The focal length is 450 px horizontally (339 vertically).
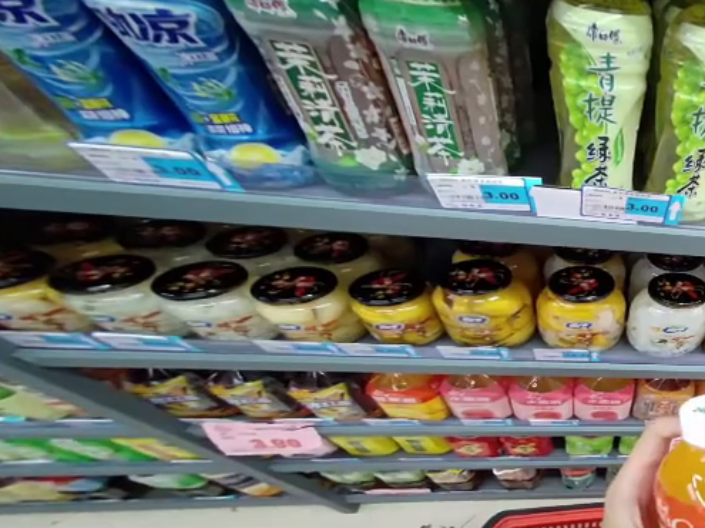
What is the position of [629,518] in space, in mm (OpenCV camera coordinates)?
(99, 158, 183)

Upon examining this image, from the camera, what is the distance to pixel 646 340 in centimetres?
48.7

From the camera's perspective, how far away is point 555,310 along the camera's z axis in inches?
19.91

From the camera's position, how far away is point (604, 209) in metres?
0.340

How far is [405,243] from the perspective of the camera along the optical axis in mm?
722

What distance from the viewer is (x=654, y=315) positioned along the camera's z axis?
45.2cm

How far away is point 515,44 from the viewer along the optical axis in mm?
399

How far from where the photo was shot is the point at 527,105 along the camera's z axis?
0.454 meters

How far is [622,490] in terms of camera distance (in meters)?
0.194

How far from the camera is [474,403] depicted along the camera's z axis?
0.745 m

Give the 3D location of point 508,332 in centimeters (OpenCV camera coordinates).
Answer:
(13.8, 10.3, 56.9)
